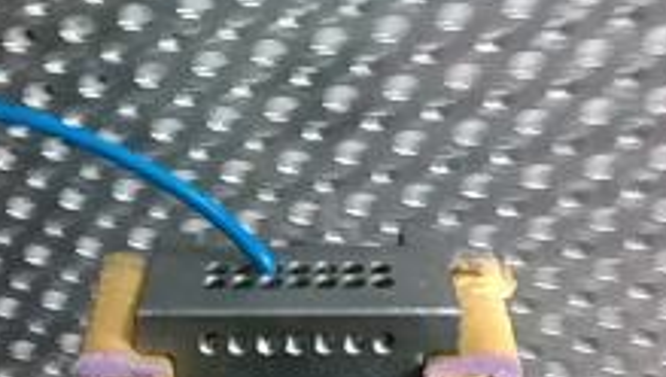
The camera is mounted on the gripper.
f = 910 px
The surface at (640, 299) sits 328 millimetres from the camera.
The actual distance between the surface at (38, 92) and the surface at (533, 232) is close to 177 millimetres.
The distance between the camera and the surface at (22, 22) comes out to 294 millimetres.
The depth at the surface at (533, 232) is 319 millimetres.
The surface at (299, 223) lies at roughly 323 millimetres from the camera.
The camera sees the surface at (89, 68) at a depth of 300 millimetres.
